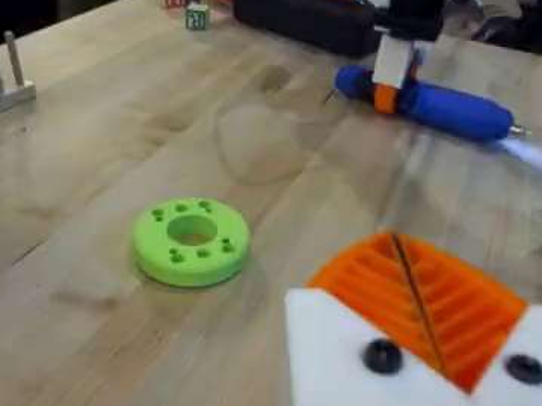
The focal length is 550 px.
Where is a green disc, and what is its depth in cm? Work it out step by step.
Location: (190, 239)
Edge pixels: (133, 242), (249, 242)
Span in pixels = 249 - 133 = 116 px
Real span ≈ 8.6 cm
Distance = focal length × real span / span in pixels = 550 × 8.6 / 116 = 40.8 cm
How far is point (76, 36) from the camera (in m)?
0.764
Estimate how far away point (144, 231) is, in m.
0.412
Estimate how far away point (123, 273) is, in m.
0.402
